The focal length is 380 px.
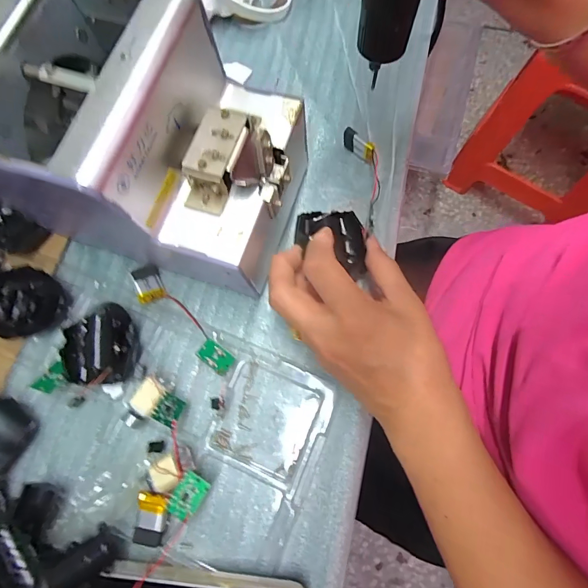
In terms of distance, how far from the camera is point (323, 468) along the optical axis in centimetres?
27.2

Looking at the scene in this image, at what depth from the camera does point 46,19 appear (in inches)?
8.61

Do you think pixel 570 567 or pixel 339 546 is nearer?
pixel 570 567

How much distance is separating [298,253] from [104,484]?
210mm

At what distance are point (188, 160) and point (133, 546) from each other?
247 mm

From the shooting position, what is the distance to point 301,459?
273 mm

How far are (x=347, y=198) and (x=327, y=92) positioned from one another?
11.1 centimetres

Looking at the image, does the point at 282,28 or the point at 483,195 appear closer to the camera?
the point at 282,28

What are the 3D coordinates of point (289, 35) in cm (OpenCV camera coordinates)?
(-0.4, -24.9, 36.1)

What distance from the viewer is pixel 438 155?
2.388 ft

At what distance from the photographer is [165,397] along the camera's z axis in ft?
0.887

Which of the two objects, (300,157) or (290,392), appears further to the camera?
(300,157)

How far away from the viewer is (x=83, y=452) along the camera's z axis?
28.8cm

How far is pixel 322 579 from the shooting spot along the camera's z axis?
0.254 m

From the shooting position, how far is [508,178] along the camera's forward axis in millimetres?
930

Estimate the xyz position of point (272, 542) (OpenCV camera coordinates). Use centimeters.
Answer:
(-1.4, 16.7, 26.5)

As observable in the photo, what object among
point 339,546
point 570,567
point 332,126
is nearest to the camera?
point 570,567

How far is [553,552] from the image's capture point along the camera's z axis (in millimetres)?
212

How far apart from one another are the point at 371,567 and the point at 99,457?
2.764ft

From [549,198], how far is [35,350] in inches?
41.89

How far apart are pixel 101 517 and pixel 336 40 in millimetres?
436

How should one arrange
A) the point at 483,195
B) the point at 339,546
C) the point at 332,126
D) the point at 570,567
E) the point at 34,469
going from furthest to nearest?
the point at 483,195
the point at 332,126
the point at 34,469
the point at 339,546
the point at 570,567

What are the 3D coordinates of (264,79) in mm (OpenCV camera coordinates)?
(-27, -202, 355)
